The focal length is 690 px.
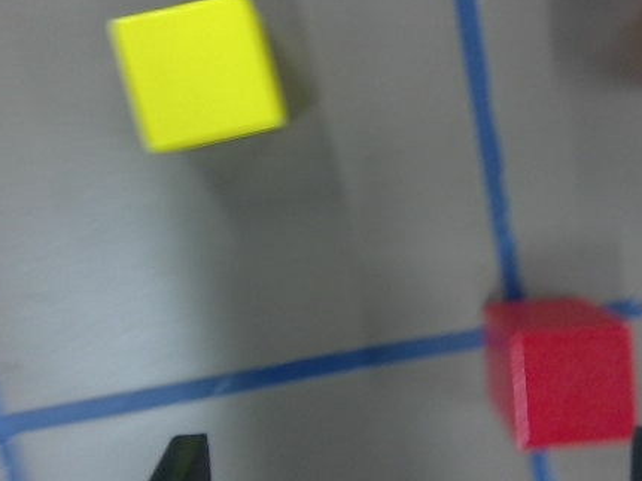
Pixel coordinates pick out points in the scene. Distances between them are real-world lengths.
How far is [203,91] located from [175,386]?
12.9cm

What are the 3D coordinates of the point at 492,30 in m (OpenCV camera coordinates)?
(0.070, -0.086, 0.277)

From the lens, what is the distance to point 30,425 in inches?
11.76

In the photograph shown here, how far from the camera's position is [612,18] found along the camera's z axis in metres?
0.28

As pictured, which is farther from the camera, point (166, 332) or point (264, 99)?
point (166, 332)

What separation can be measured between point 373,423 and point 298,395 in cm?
3.4

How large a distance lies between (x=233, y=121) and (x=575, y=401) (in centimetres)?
15.9

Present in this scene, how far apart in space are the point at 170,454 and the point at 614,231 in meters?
0.22

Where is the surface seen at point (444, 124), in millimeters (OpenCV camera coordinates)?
(51, -48, 282)

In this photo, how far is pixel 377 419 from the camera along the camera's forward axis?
0.980 ft

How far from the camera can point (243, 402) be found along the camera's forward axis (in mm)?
299

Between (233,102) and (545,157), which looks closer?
(233,102)

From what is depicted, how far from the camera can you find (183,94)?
23.5 centimetres

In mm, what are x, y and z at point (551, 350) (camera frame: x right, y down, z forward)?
(84, 40, 249)

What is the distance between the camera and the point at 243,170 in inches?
11.19

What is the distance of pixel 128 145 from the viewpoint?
0.28 m

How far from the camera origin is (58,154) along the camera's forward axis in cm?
28.3

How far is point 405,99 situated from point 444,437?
0.14 meters

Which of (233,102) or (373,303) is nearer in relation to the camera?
(233,102)

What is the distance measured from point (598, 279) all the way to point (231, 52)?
0.586 feet

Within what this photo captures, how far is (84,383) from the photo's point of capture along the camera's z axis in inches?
11.67
